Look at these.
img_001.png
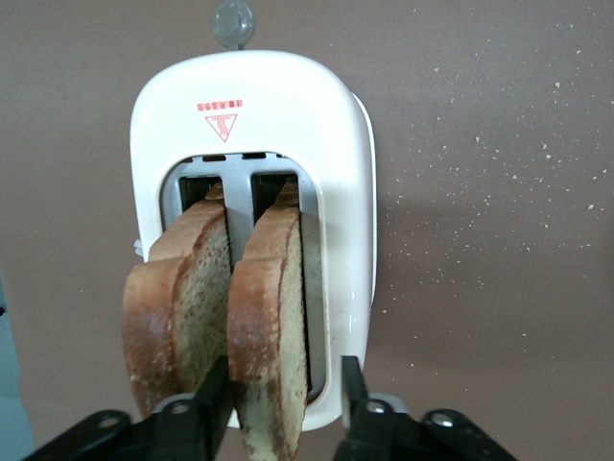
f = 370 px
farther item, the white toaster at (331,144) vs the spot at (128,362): The white toaster at (331,144)
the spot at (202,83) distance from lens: 182 mm
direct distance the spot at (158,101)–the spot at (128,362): 127 mm
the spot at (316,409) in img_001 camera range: 215 mm
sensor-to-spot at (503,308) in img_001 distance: 345 mm
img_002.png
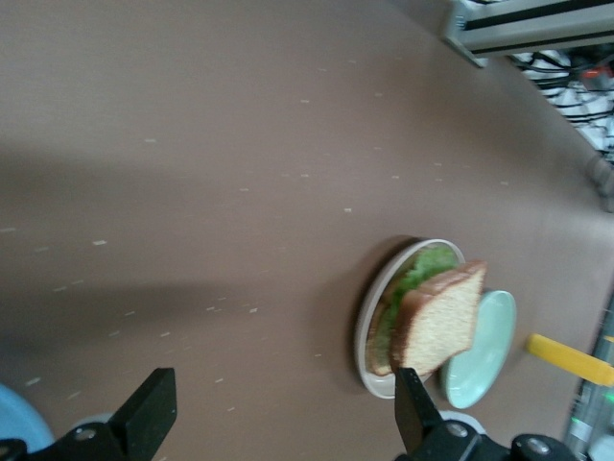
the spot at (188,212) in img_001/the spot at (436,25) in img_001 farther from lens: The spot at (436,25) in img_001
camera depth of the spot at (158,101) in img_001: 188 mm
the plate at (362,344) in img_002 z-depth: 388 mm
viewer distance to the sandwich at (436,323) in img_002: 384 mm
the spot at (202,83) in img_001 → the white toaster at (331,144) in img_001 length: 70 mm
